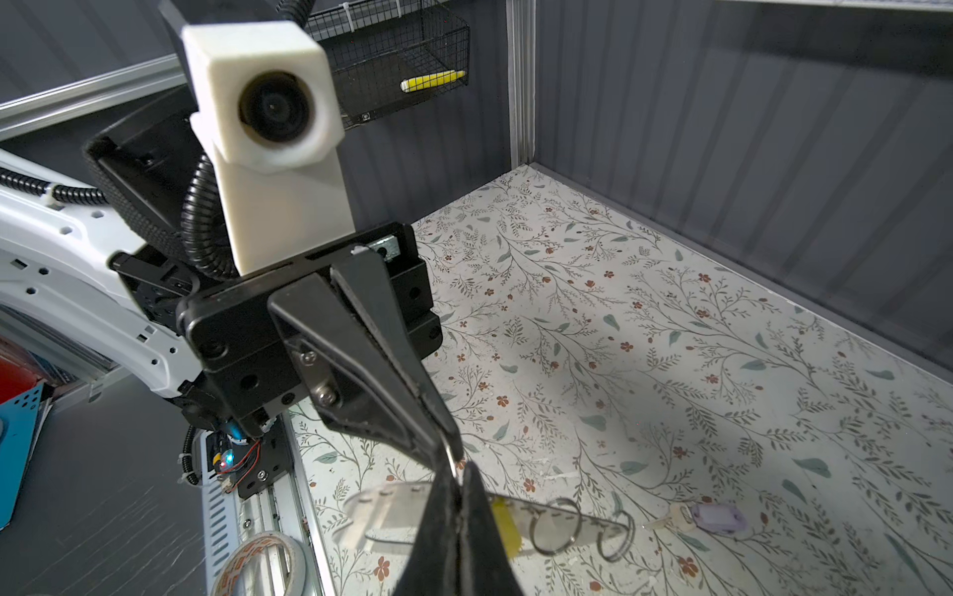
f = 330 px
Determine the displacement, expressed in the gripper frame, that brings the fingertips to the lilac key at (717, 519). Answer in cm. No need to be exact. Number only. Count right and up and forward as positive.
(27, -27, 15)

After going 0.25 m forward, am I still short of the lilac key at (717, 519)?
No

